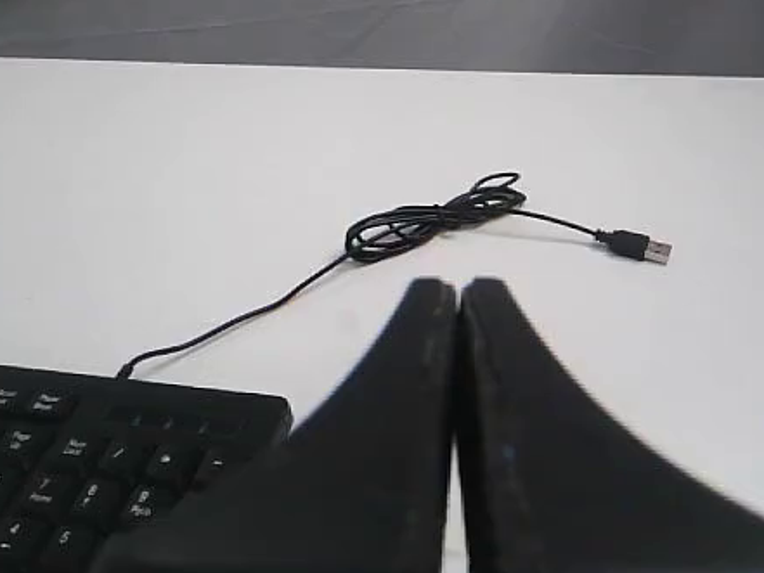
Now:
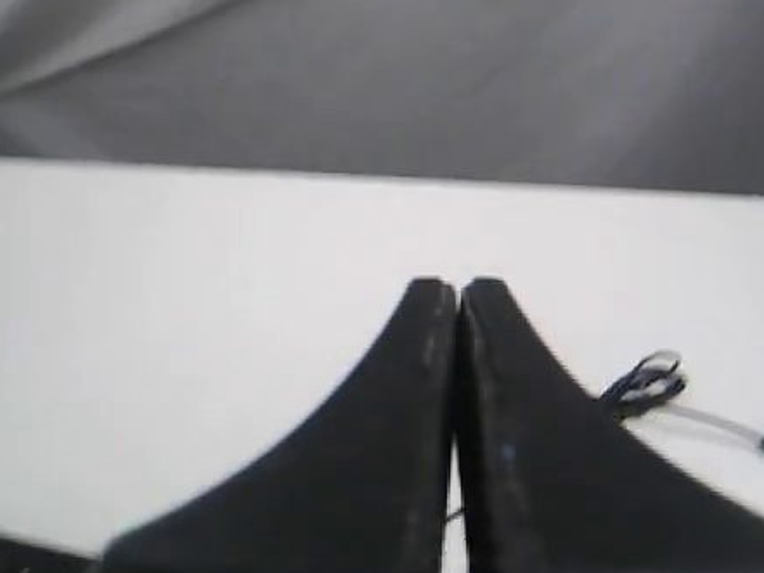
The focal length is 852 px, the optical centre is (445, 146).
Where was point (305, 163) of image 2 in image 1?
hidden
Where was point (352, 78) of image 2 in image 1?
[216, 38]
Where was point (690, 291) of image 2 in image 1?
[536, 142]
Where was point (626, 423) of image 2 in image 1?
[464, 231]
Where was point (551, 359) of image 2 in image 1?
on the gripper
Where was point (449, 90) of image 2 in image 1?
[318, 54]
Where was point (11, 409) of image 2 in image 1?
out of view
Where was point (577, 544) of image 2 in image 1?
on the gripper
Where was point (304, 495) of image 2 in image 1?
on the gripper
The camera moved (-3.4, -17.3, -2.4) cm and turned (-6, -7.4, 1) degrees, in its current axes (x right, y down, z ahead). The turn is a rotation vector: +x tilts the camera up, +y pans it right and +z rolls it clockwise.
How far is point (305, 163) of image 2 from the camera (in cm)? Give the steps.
Match in image 1: hidden, so can't triangulate
Estimated depth ≈ 131.3 cm
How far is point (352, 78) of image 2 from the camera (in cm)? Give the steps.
Match in image 1: (216, 38)
Lens distortion: small
Corrected for the turn = (216, 38) rotated by (6, 7.4, -1) degrees = (325, -47)
Parallax in y = -47 - 78 = -125 px
Pixels from centre = -47 - 146 = -193 px
Depth = (focal length · move down - pixels from centre · move ahead) / parallax = (852 · (-17.3) - (-193) · (-2.4)) / (-125) = (-14739.6 - 463.2) / (-125) = -15202.8 / (-125) = 121.6 cm
